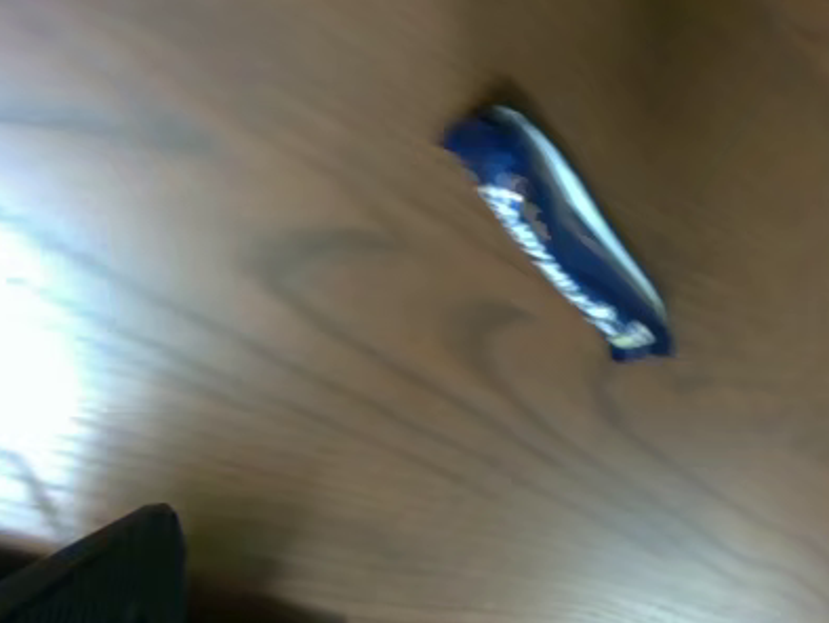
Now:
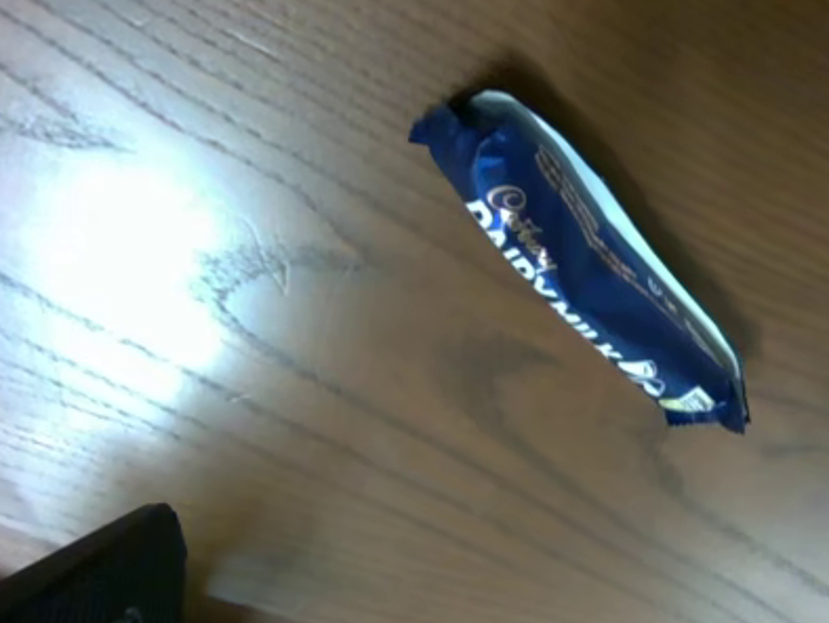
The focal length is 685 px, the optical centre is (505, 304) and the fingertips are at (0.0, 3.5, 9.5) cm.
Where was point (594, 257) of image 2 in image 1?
[572, 232]
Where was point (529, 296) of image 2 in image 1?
[516, 266]
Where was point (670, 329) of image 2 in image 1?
[623, 284]
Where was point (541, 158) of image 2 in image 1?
[536, 157]
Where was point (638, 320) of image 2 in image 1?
[603, 278]
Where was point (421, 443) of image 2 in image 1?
[428, 391]
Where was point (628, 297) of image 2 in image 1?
[595, 261]
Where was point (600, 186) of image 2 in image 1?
[572, 180]
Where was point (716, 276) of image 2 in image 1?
[641, 249]
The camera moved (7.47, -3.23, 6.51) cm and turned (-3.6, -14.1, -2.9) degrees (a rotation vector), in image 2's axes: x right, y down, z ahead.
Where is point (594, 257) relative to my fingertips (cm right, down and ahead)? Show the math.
Match in image 1: (572, 232)
Lens distortion: small
With the camera's turn undone = (572, 232) rotated by (3.6, 14.1, 2.9) degrees = (757, 191)
Disparity in x = 757 - 594 = 163 px
Pixels from centre = 757 - 505 = 252 px
Depth = (focal length * move right - pixels from centre * move ahead) / disparity = (685 * 7.47 - 252 * 6.51) / 163 = (5116.95 - 1640.52) / 163 = 3476.43 / 163 = 21.3 cm
Right of the camera = (x - centre x) * depth / focal length = (594 - 505) * 21.3 / 685 = 2.8 cm
Down from the camera = (y - centre y) * depth / focal length = (257 - 304) * 21.3 / 685 = -1.5 cm
From the fingertips = (right, down, depth) - fingertips = (2.8, -1.5, 21.3) - (0.0, 3.5, 9.5) = (2.8, -5.0, 11.8) cm
Between the fingers? no
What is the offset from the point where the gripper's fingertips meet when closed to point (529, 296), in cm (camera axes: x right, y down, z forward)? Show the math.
Match in image 1: (516, 266)
Lens distortion: small
With the camera's turn undone = (516, 266) rotated by (3.6, 14.1, 2.9) degrees = (692, 225)
Disparity in x = 692 - 529 = 163 px
Pixels from centre = 692 - 505 = 187 px
Depth = (focal length * move right - pixels from centre * move ahead) / disparity = (685 * 7.47 - 187 * 6.51) / 163 = (5116.95 - 1217.37) / 163 = 3899.58 / 163 = 23.9 cm
Right of the camera = (x - centre x) * depth / focal length = (529 - 505) * 23.9 / 685 = 0.8 cm
Down from the camera = (y - centre y) * depth / focal length = (296 - 304) * 23.9 / 685 = -0.3 cm
From the fingertips = (right, down, depth) - fingertips = (0.8, -0.3, 23.9) - (0.0, 3.5, 9.5) = (0.8, -3.8, 14.4) cm
Between the fingers? no
